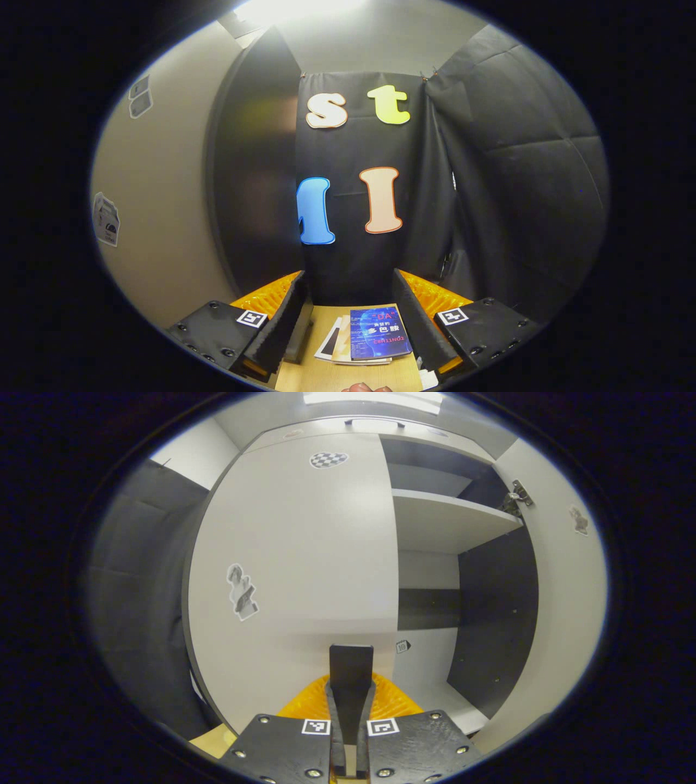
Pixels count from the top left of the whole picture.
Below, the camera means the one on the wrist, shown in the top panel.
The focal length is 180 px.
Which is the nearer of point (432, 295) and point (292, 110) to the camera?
point (432, 295)

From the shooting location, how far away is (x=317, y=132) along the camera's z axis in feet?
2.131

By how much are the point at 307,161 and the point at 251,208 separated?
1.424 ft

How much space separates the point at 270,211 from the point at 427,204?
0.606m

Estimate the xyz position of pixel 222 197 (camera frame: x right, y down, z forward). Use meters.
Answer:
(-0.171, -0.004, 0.189)

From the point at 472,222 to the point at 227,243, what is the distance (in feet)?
2.301

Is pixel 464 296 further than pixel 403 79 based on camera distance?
No

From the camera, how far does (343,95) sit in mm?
657

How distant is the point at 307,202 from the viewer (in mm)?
639

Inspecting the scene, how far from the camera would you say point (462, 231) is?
1.941 ft

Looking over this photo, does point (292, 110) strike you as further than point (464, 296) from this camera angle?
No

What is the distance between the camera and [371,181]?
2.222 feet

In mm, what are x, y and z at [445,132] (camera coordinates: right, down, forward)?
(412, -329, 613)

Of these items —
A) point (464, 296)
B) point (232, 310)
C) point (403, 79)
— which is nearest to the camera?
point (232, 310)

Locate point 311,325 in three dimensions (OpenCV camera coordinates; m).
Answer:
(-0.138, 0.517, 0.475)

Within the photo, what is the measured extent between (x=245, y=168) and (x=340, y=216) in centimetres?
46.8

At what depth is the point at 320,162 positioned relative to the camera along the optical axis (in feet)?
2.157

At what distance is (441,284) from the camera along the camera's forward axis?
64.0cm

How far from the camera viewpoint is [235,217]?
0.218 metres

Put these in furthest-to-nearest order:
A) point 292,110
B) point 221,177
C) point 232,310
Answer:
point 292,110 → point 221,177 → point 232,310

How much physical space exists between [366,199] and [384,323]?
51.2 centimetres

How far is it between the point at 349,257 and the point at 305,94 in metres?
0.833

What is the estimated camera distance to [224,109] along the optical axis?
0.167 m
